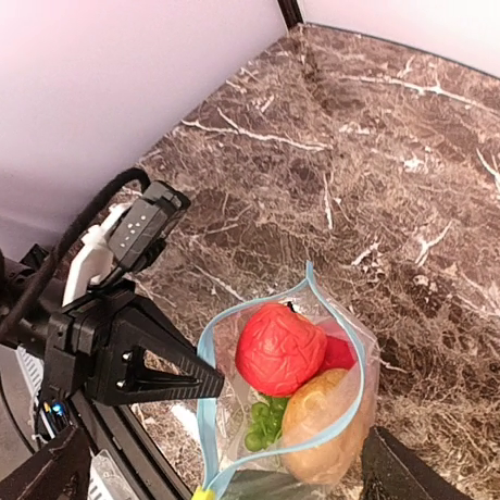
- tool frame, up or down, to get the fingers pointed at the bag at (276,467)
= down
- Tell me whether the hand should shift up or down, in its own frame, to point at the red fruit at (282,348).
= down
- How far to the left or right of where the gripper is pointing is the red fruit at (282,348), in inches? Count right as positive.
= 1.4
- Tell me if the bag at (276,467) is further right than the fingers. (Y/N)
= Y
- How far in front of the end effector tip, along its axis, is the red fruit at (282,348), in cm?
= 12.8
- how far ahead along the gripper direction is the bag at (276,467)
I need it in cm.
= 6.8
